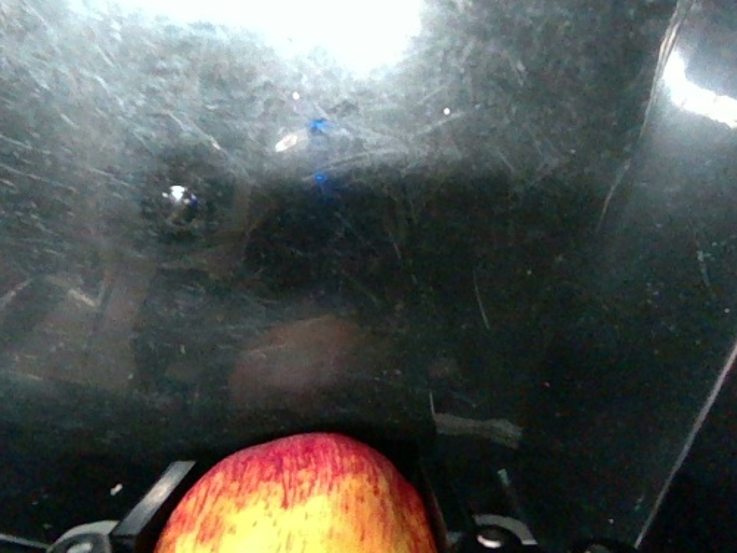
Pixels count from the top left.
From the camera, how far is the spot at pixel [183, 84]? Report lengths in centimeters. Just the number. Answer: 12.8
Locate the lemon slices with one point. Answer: Not in frame
Give a pixel on the glossy box floor, and its distance along the optical axis in centimeters. Answer: [311, 202], 13.8cm
